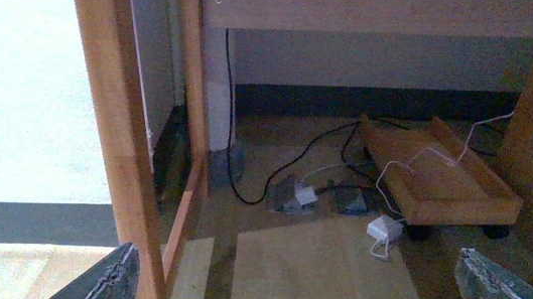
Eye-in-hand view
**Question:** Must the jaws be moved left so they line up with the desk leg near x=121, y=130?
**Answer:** Yep.

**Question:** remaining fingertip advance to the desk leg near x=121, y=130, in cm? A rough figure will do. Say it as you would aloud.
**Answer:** Thirty centimetres.

